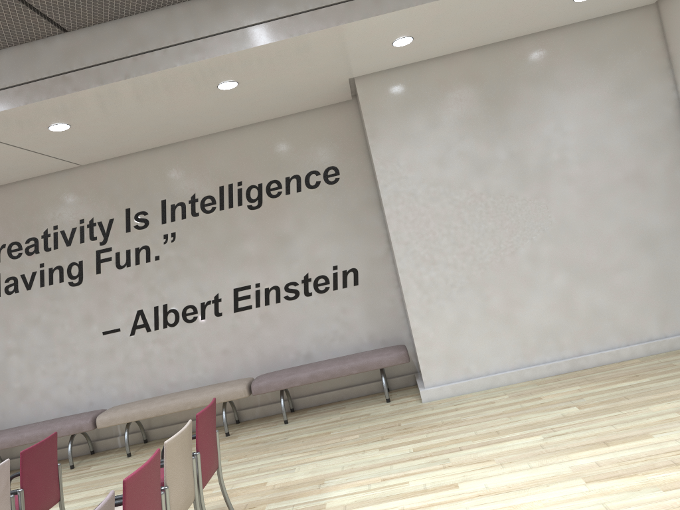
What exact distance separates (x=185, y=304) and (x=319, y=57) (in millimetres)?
3519

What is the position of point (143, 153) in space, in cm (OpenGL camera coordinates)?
(-243, 127, -728)

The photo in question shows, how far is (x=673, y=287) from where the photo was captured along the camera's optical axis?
607 centimetres

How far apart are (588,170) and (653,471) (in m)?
3.43

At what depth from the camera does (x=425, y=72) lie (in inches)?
244

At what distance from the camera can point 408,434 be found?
208 inches

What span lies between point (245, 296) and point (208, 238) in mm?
848

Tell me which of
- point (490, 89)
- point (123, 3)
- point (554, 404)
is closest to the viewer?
point (123, 3)

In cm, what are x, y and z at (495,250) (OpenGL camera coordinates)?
(163, 6, -618)

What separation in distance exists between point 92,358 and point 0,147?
2802 mm

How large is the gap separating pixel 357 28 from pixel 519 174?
2.39 m

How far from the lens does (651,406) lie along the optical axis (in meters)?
4.62

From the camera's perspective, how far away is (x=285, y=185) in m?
7.17

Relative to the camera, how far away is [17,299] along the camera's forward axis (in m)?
7.40

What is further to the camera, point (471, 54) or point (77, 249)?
point (77, 249)

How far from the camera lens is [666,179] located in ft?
19.9

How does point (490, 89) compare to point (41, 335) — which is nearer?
point (490, 89)

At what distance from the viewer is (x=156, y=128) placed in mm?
6417

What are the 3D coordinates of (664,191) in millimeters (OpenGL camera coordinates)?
(3342, 659, -6066)

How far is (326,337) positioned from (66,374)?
3307 millimetres

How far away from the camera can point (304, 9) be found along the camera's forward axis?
475cm

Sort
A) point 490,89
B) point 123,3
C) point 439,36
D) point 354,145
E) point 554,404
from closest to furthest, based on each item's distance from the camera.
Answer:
point 123,3 → point 554,404 → point 439,36 → point 490,89 → point 354,145

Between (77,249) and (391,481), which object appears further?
(77,249)
